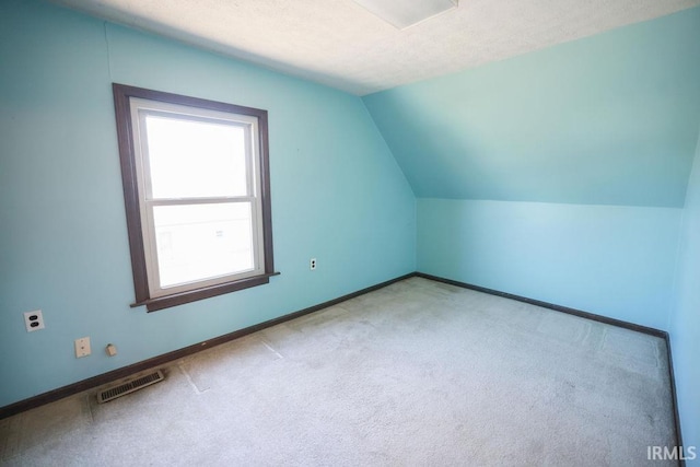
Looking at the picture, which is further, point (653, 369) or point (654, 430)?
point (653, 369)

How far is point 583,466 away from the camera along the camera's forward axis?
1.46 m

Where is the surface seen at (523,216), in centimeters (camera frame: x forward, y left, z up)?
(343, -191, 19)

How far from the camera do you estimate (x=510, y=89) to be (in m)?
2.47

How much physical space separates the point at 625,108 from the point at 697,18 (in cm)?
62

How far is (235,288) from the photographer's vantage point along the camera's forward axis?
2.61 meters

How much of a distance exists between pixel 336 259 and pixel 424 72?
1.98m

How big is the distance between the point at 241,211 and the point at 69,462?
181 centimetres

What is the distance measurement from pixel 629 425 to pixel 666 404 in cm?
40

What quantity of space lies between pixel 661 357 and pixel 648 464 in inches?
52.3

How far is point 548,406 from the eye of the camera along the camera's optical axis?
1.87 meters

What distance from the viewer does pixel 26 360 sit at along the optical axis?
182 cm

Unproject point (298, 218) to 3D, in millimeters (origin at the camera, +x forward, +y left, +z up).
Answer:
(2996, 500, 147)

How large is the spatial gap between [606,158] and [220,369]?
3.45m

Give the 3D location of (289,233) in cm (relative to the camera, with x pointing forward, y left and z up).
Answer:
(295, 58, 0)

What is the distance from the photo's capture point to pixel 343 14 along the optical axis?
176cm

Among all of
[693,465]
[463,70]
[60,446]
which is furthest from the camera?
[463,70]

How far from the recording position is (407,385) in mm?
2076

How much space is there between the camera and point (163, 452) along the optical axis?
5.10ft

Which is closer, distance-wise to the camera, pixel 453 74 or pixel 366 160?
pixel 453 74

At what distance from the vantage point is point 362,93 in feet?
10.7

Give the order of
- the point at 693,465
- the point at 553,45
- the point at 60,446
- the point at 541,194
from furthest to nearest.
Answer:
the point at 541,194
the point at 553,45
the point at 60,446
the point at 693,465

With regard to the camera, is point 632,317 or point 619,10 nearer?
point 619,10
